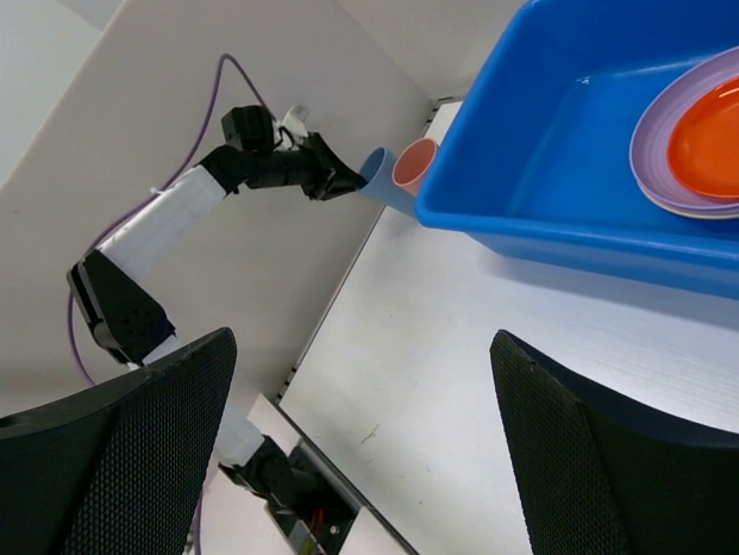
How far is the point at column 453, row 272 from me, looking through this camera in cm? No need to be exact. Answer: ~72 cm
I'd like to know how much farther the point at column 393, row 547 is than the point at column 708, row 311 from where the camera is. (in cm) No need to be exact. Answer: ~13 cm
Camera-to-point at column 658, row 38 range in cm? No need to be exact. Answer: ~58 cm
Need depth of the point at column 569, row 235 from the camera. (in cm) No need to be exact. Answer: ~42 cm
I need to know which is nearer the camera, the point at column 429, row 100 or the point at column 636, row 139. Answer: the point at column 636, row 139
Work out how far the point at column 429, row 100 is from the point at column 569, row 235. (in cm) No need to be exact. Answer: ~70 cm
